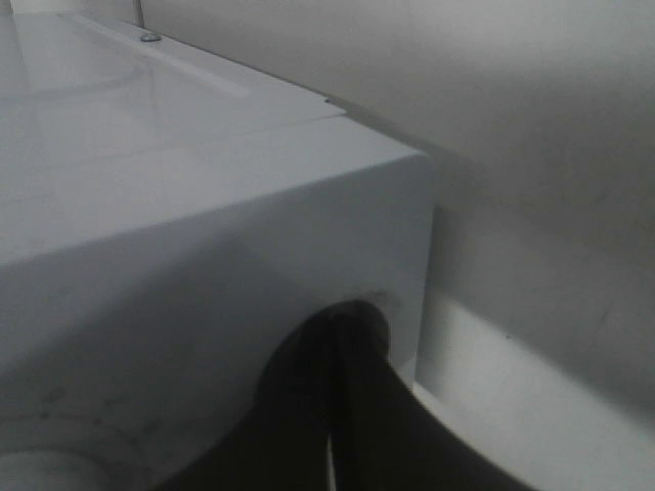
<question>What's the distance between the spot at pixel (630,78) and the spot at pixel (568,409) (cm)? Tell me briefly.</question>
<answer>The distance is about 7.2 cm.</answer>
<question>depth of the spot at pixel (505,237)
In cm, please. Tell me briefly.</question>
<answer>It's 11.9 cm away.</answer>
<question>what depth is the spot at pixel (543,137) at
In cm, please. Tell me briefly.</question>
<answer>10.4 cm or so.</answer>
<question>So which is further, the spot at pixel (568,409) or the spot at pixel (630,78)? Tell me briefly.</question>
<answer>The spot at pixel (568,409), I'd say.</answer>
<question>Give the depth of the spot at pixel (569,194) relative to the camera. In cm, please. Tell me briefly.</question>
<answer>Maybe 10.2 cm.</answer>
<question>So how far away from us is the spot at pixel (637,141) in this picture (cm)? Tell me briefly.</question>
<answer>It's 8.9 cm away.</answer>
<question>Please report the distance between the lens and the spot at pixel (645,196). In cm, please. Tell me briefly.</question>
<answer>Approximately 9.0 cm.</answer>
